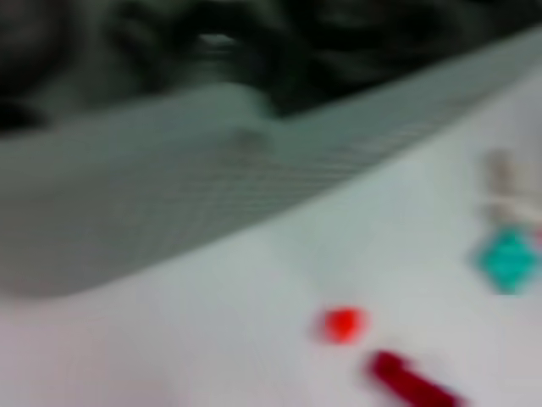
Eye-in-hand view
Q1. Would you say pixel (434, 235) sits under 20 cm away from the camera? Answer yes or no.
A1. no

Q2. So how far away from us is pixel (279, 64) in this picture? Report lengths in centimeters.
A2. Depth: 30.5 cm.

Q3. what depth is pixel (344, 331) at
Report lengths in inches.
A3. That's 11.2 in.

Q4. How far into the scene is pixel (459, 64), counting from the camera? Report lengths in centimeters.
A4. About 15.0 cm from the camera.

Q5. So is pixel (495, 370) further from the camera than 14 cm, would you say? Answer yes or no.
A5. yes

